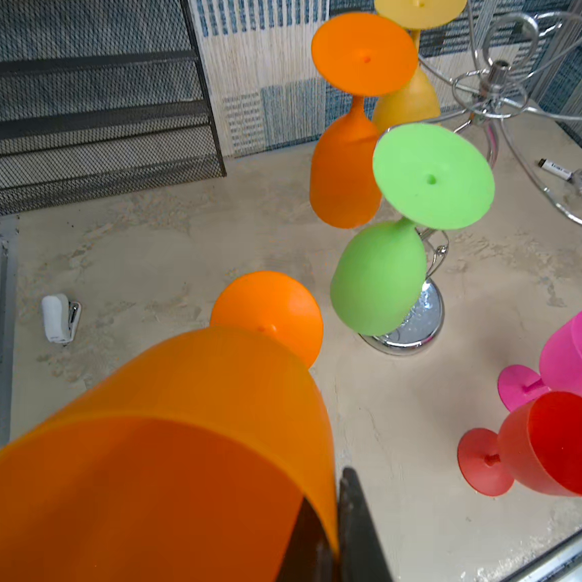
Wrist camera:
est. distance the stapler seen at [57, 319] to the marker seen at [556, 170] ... 35.7 inches.
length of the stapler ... 2.5 inches.
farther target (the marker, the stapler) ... The marker.
